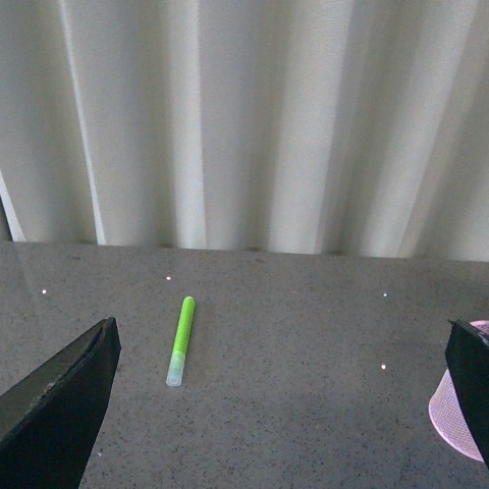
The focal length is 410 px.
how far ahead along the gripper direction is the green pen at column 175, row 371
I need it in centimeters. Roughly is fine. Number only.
24
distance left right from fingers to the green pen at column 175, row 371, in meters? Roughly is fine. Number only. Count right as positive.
-0.08
